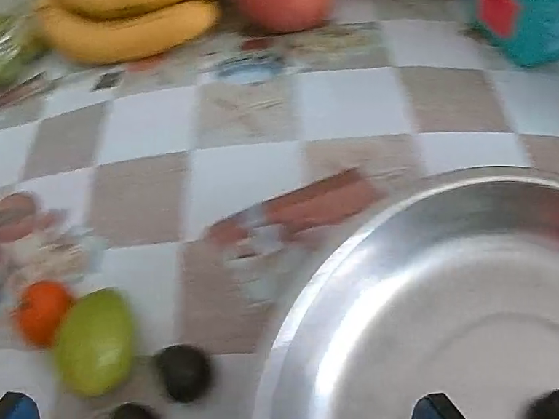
check: width of the dark fruit at (185, 369) < 4 centimetres? -> Yes
